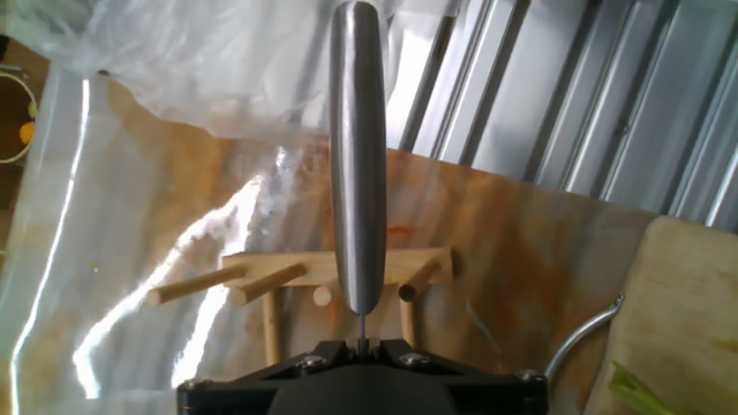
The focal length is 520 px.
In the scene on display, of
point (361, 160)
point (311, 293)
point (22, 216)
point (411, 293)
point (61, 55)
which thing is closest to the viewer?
point (361, 160)

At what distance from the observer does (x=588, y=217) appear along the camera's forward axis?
0.315 m

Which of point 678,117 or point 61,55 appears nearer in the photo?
point 61,55

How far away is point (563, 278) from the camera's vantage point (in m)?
0.320

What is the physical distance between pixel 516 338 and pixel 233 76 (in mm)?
229

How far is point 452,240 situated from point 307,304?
0.109 metres

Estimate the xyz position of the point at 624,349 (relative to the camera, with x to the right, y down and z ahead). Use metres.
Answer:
(0.143, 0.084, 0.297)

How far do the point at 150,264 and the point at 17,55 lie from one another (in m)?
1.364

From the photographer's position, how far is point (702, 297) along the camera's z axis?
0.287m

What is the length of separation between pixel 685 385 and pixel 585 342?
0.055 metres

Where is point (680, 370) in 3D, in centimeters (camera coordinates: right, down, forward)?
(17.2, 9.3, 29.1)

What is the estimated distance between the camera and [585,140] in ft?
1.036

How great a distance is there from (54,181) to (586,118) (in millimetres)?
373

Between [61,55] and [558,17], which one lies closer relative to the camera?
[61,55]

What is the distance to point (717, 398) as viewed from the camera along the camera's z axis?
28.7 centimetres

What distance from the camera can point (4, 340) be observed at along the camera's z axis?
1.318 ft

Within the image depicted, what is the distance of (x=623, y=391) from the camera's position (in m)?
0.279

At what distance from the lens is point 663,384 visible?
0.293 meters

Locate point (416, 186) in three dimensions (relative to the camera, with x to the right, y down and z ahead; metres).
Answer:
(0.029, -0.011, 0.338)

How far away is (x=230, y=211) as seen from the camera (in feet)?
1.199

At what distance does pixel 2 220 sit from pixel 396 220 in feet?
4.811

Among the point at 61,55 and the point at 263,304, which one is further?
the point at 263,304

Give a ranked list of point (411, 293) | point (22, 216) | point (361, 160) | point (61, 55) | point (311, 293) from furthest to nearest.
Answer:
point (22, 216) → point (311, 293) → point (61, 55) → point (411, 293) → point (361, 160)
